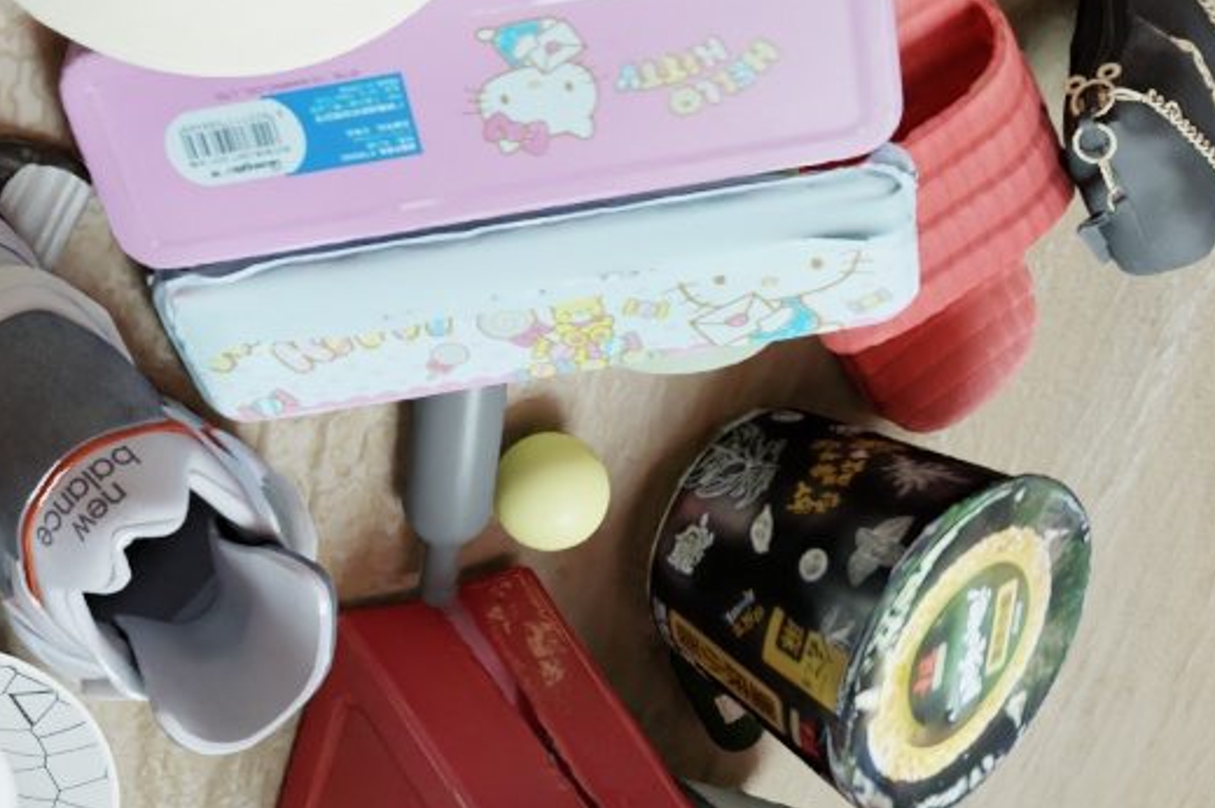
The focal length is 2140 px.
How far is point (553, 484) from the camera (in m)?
0.708
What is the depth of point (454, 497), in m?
0.690
